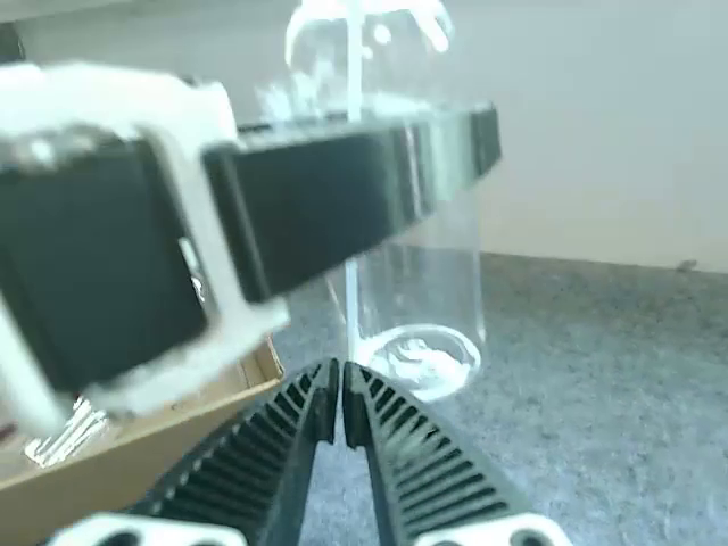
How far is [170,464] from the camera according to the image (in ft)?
0.858

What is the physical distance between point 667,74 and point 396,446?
0.363 metres

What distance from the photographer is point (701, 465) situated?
247 millimetres

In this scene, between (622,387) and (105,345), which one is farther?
(622,387)

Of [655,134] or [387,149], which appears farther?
[655,134]

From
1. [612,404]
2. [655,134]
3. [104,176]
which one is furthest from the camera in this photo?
[655,134]

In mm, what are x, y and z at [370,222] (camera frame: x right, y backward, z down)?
(-1, -95, -10)

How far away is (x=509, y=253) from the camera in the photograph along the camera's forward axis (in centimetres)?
46.1

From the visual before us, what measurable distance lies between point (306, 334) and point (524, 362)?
0.159m

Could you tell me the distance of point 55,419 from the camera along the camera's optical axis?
0.256 feet

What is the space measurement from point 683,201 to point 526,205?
11.4 centimetres

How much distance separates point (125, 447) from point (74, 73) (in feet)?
0.726

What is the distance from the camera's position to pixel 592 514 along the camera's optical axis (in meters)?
0.231

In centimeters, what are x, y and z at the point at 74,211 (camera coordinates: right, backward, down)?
(-4.2, -7.2, -0.9)

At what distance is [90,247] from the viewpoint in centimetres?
7.4

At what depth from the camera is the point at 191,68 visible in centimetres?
51.4

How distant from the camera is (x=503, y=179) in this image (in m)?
0.434

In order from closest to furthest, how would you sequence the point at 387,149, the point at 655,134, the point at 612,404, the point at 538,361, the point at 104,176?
the point at 104,176
the point at 387,149
the point at 612,404
the point at 538,361
the point at 655,134

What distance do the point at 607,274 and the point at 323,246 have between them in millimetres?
375

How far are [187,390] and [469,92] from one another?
379 mm

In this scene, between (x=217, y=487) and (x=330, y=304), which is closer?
(x=217, y=487)

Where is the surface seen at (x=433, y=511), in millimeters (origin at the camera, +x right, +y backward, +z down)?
(9, -81, 37)

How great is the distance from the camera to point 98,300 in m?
0.076
